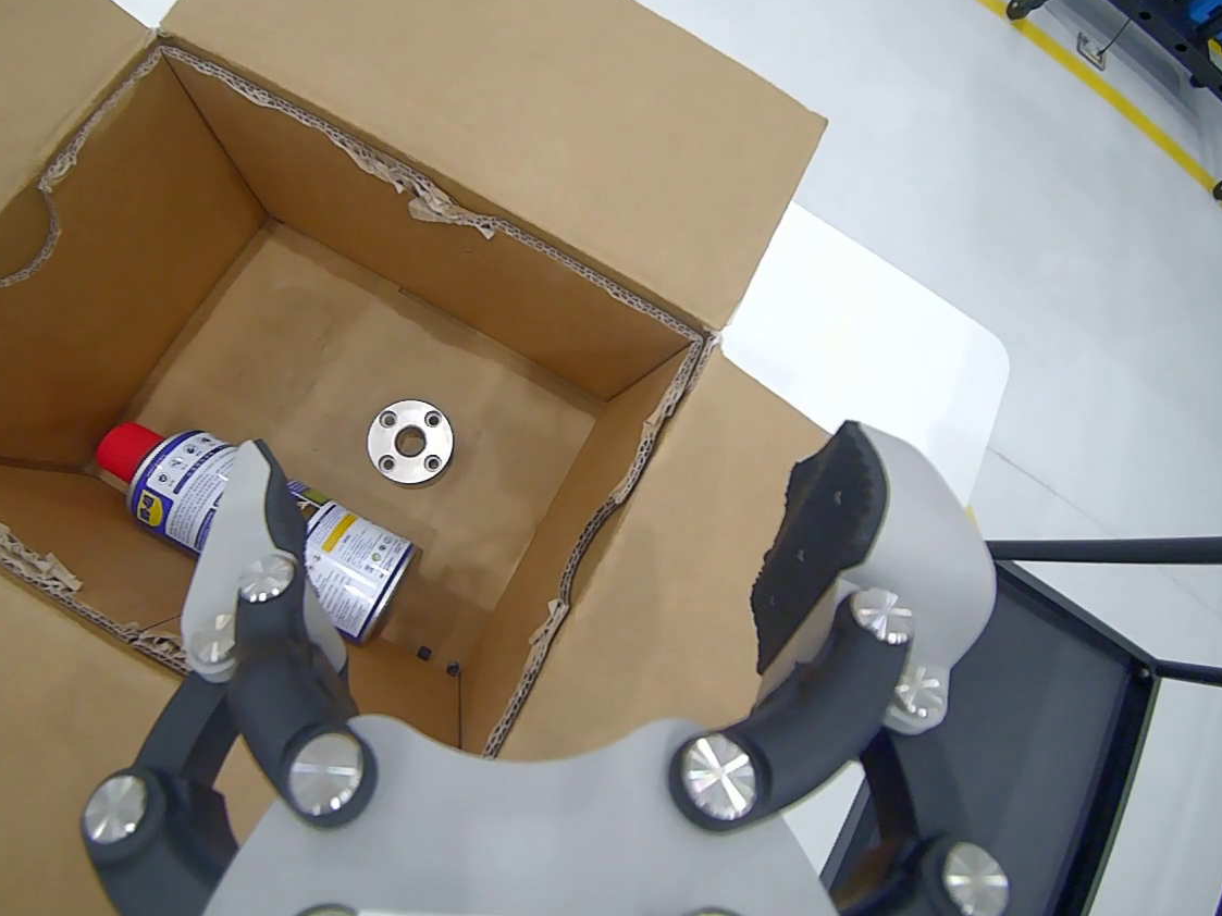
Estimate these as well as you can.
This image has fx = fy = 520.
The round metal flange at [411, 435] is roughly 5.7 cm across.
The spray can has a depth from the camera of 29.7 cm.
